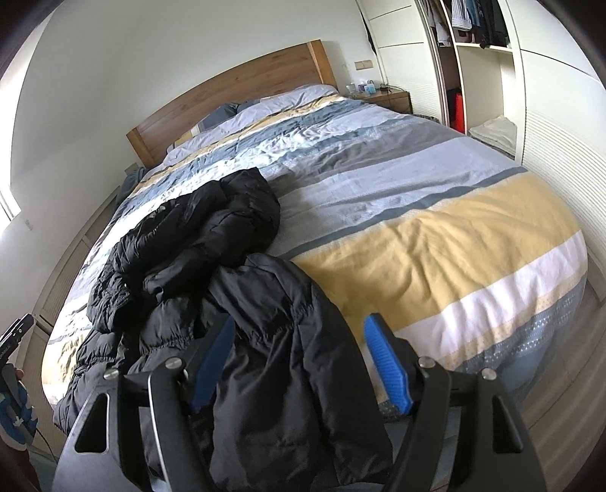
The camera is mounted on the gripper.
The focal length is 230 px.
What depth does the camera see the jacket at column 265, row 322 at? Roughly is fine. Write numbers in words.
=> ten inches
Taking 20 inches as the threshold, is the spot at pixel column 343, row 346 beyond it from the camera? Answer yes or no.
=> no
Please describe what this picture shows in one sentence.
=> The picture shows a bedroom in which black padded clothing lies on a bed with a striped cover, beside an open white wardrobe, with a two-fingered gripper in the foreground.
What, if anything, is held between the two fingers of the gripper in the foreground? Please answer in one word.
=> Nothing
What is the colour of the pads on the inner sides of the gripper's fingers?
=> Blue
